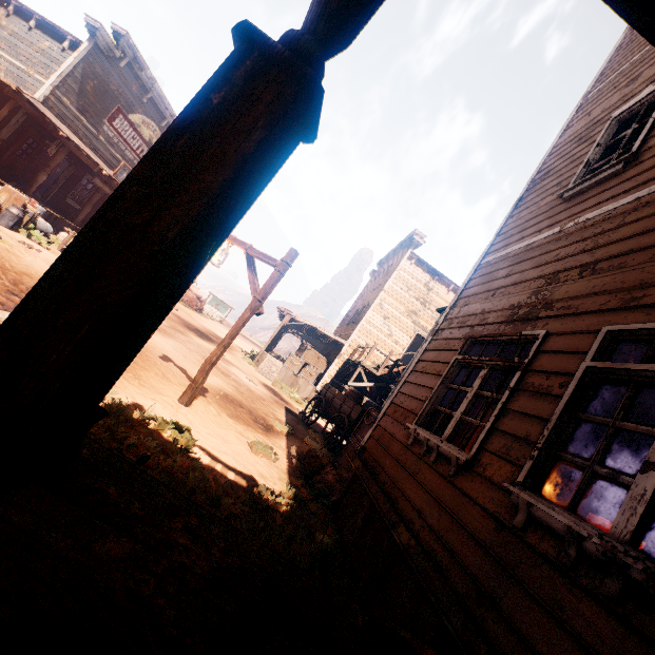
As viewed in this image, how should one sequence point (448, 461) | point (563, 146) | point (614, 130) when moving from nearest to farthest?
point (448, 461) → point (614, 130) → point (563, 146)

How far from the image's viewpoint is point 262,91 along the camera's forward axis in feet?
3.88

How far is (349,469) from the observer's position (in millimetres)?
7689

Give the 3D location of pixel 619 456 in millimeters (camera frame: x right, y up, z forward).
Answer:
(5414, -2391, 6196)

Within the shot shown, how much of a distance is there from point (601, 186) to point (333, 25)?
171 inches

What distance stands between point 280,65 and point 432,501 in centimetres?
354

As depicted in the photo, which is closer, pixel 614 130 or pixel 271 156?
pixel 271 156

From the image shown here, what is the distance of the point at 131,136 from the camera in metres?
17.5

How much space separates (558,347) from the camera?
3.02m

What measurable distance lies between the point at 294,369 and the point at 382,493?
1589 cm

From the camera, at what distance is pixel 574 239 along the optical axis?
385cm

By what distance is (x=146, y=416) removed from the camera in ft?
14.1

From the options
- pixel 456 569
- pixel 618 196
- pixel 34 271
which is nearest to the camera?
pixel 456 569

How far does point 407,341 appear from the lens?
2068 cm

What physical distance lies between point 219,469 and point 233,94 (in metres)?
4.42

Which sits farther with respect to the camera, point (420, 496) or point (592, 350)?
point (420, 496)

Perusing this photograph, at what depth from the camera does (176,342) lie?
35.9ft

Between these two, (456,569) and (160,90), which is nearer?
(456,569)

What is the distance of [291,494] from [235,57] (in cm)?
508

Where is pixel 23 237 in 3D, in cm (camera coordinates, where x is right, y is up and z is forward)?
(-954, 281, 1071)

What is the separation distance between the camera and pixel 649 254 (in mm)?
2776

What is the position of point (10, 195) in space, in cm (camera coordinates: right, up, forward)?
(-989, 410, 1062)

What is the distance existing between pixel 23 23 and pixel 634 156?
2131 centimetres
